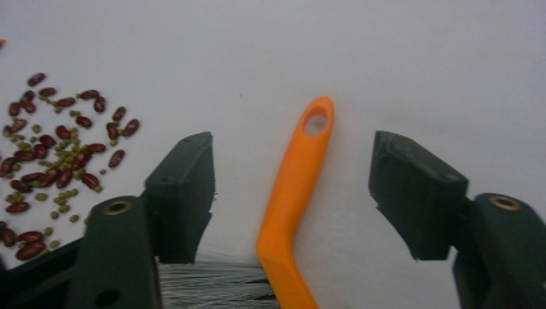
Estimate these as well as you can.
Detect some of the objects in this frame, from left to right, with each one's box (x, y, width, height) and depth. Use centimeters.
dark red bean: [5, 202, 25, 12], 19.0 cm
dark red bean: [9, 102, 12, 14], 23.9 cm
dark red bean: [15, 241, 30, 20], 17.3 cm
dark red bean: [17, 230, 27, 15], 17.8 cm
dark red bean: [21, 173, 23, 10], 20.0 cm
dark red bean: [27, 72, 19, 16], 25.5 cm
dark red bean: [39, 88, 18, 9], 24.4 cm
dark red bean: [39, 134, 18, 14], 21.5 cm
dark red bean: [40, 167, 21, 20], 19.9 cm
dark red bean: [55, 125, 16, 14], 21.9 cm
dark red bean: [57, 170, 16, 19], 19.8 cm
dark red bean: [57, 98, 19, 10], 23.5 cm
dark red bean: [76, 116, 17, 13], 22.1 cm
dark red bean: [79, 90, 20, 10], 23.6 cm
dark red bean: [81, 173, 19, 16], 19.4 cm
dark red bean: [94, 97, 12, 16], 22.9 cm
dark red bean: [108, 149, 17, 20], 20.0 cm
dark red bean: [112, 107, 14, 14], 22.2 cm
dark red bean: [121, 118, 18, 18], 21.3 cm

